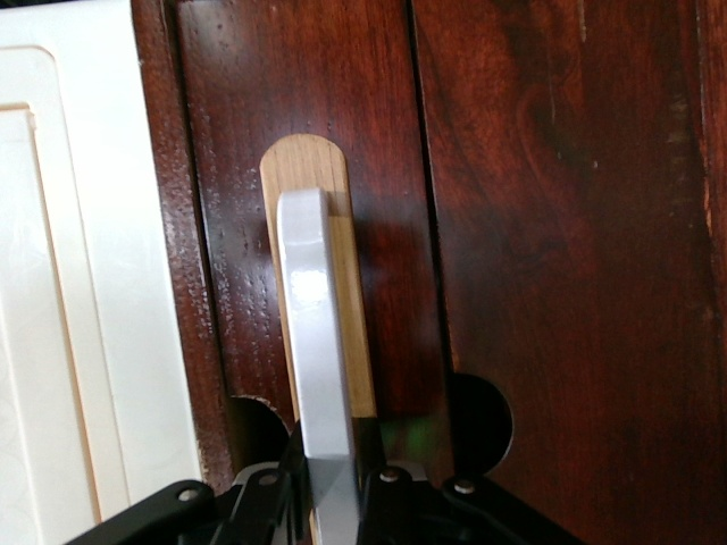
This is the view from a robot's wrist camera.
**Question:** Find out if the spot at (256, 185) is farther than 35cm from the camera
(yes/no)
**Answer:** no

**Question:** Give the 3D distance separating the spot at (596, 370) and the spot at (167, 298).
**Answer:** 15cm

**Question:** Quick one: depth of the spot at (596, 370)?
**Answer:** 16cm

**Question:** Range to the spot at (563, 444)?
**Answer:** 16cm

**Question:** Quick one: depth of the spot at (264, 343)?
**Answer:** 16cm

**Question:** The spot at (369, 25) — depth?
**Answer:** 15cm

**Question:** Work out how far the spot at (571, 178) is from the camera's viewpoint.
**Answer:** 15cm

**Question:** i need the depth for the spot at (167, 298)
**Answer:** 16cm

